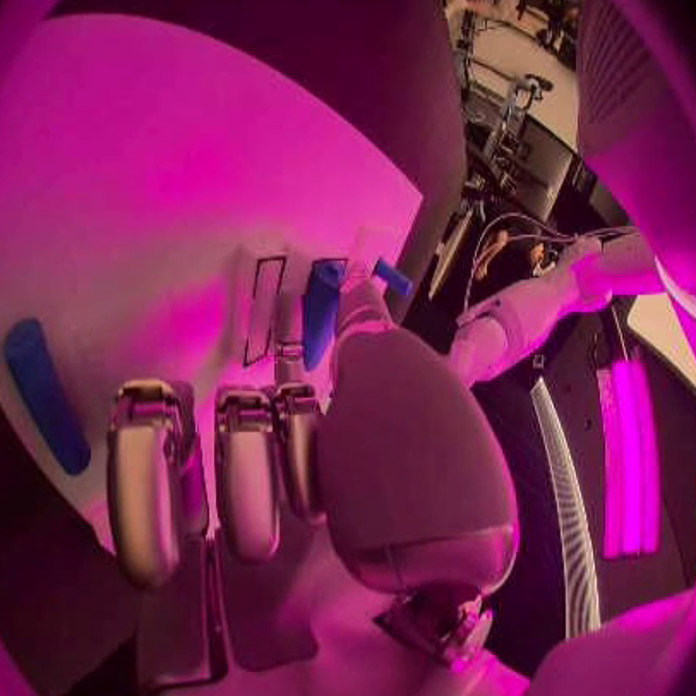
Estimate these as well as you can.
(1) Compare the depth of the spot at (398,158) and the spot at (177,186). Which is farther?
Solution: spot at (398,158)
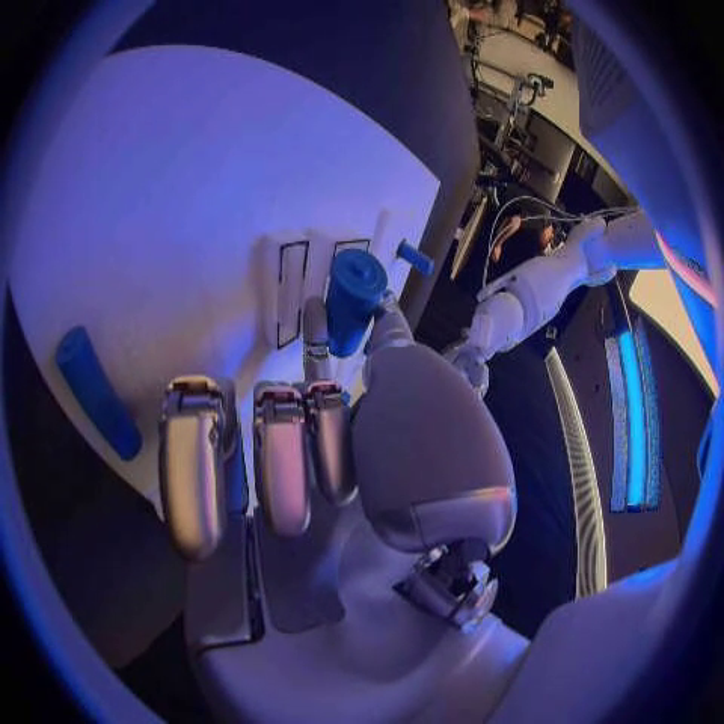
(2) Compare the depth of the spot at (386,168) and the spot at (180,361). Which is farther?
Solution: spot at (386,168)
